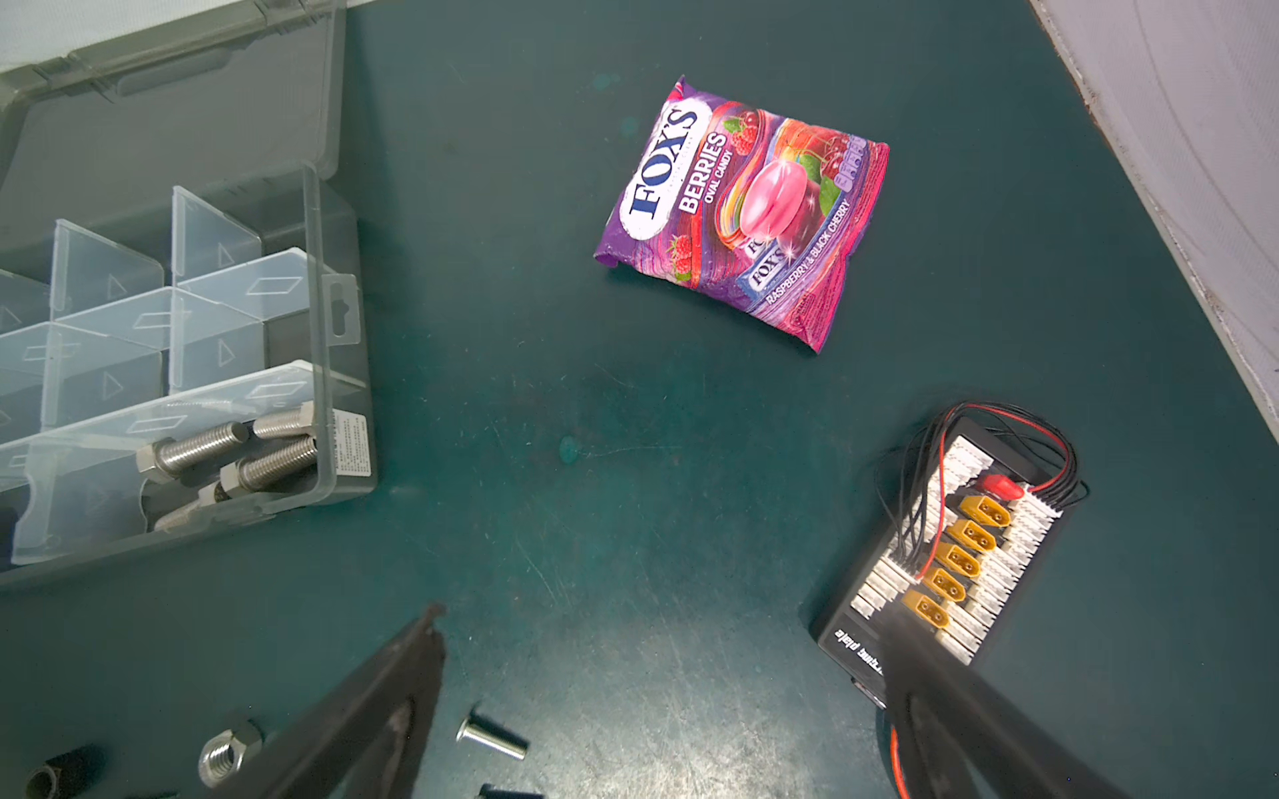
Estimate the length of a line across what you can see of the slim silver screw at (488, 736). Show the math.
True size ≈ 3.8 cm
Opposite edges: (460, 727), (526, 749)
Apparent size = √((526 - 460)² + (749 - 727)²) = 70 px
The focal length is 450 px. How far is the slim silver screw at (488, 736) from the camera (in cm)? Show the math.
Depth = focal length × true size / apparent size = 450 × 3.8 / 70 = 24.4 cm
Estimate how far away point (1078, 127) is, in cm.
29.8
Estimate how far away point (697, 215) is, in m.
0.270
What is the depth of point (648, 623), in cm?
24.8
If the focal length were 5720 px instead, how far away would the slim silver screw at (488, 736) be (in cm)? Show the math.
Depth = focal length × true size / apparent size = 5720 × 3.8 / 70 = 310.5 cm
